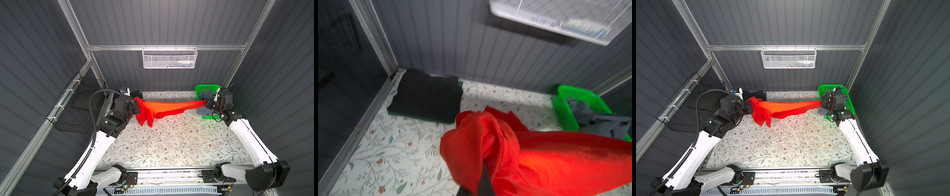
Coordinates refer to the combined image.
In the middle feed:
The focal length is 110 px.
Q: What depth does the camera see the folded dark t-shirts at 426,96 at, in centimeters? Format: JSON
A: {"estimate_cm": 45.9}
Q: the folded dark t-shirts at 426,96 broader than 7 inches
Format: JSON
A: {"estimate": true}
